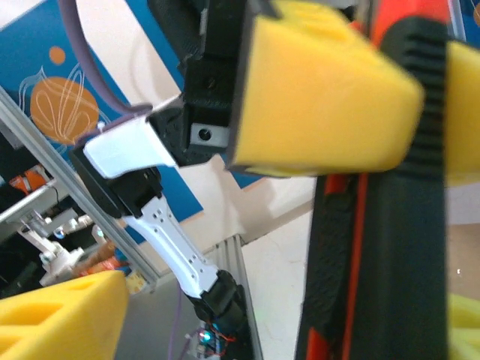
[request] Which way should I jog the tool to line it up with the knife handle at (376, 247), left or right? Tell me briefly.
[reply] Right, no doubt.
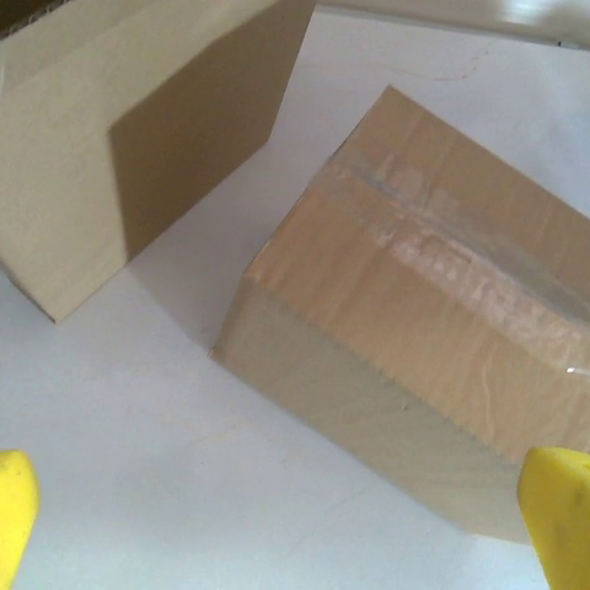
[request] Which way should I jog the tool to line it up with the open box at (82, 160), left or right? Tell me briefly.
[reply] Left, no doubt.
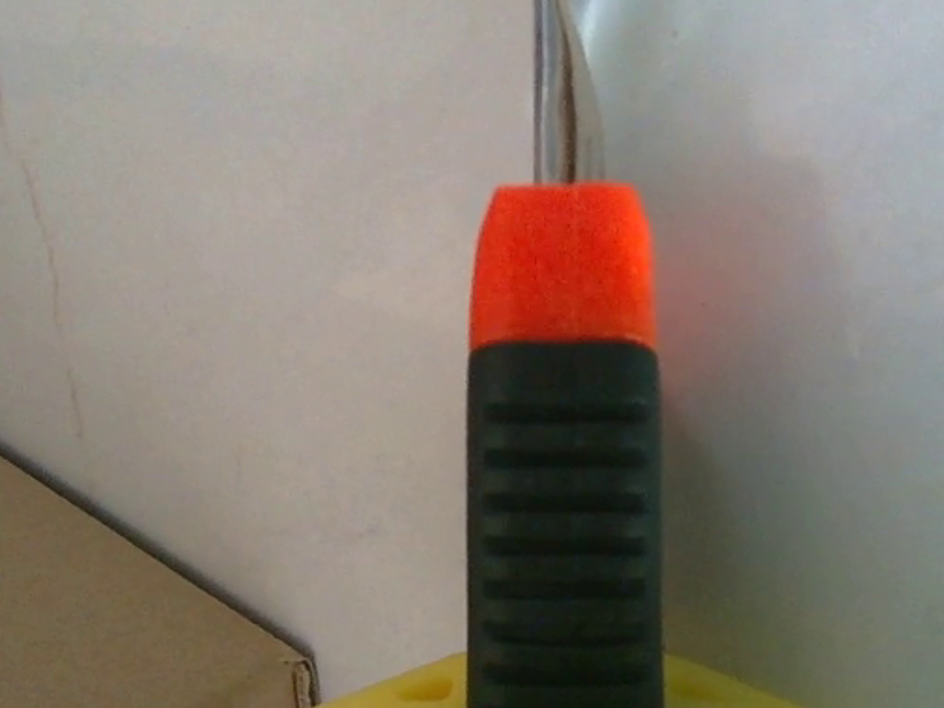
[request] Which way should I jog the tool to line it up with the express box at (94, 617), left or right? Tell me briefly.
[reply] Left, no doubt.
